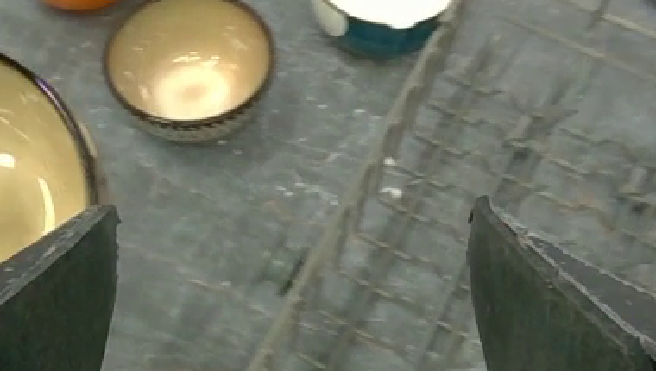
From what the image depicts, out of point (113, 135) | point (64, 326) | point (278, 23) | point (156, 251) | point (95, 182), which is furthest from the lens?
point (278, 23)

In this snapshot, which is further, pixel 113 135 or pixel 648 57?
pixel 648 57

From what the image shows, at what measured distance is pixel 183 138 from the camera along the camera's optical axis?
474mm

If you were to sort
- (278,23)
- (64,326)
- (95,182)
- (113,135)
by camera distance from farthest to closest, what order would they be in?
(278,23)
(113,135)
(95,182)
(64,326)

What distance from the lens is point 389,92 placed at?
21.55 inches

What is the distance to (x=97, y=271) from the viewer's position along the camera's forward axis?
0.129m

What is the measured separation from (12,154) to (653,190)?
415mm

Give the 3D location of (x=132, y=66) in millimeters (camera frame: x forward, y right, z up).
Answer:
(501, -134, 82)

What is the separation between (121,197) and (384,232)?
0.175 m

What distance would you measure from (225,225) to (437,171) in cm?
15.0

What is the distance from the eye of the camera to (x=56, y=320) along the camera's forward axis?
0.107 meters

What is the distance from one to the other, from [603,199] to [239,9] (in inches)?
11.03

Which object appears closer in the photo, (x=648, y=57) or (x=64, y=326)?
(x=64, y=326)

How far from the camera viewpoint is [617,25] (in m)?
0.594

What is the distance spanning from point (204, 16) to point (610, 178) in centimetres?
30.3

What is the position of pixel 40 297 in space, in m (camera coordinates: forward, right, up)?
(0.101, -0.039, -0.015)

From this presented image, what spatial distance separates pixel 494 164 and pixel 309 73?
0.489ft

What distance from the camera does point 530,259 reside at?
113mm

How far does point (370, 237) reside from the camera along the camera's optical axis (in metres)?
0.492

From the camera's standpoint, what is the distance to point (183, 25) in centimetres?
51.3

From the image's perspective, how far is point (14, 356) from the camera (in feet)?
0.303

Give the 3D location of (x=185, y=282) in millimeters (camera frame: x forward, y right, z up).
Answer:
(468, -89, -60)
